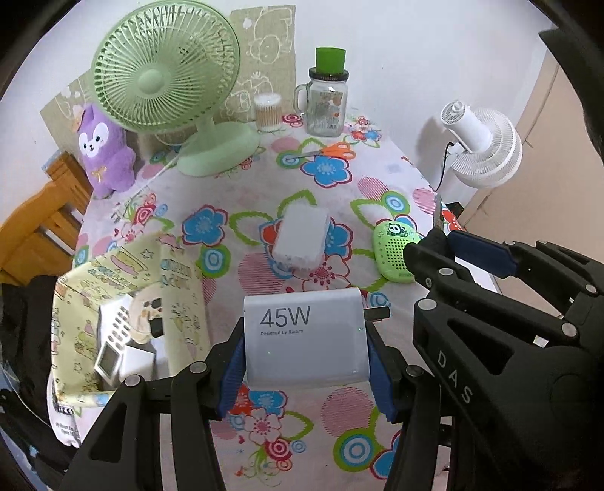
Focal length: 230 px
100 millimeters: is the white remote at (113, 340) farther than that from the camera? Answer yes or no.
Yes.
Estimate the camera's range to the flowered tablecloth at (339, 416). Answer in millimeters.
Roughly 208 millimeters.
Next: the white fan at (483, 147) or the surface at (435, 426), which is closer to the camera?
The surface at (435, 426) sits closer.
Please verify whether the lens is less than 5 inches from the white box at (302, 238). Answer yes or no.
No.
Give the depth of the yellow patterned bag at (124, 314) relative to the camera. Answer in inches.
Estimated at 8.9 inches.
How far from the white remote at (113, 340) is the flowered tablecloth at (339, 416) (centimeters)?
Looks like 28.8 centimeters.
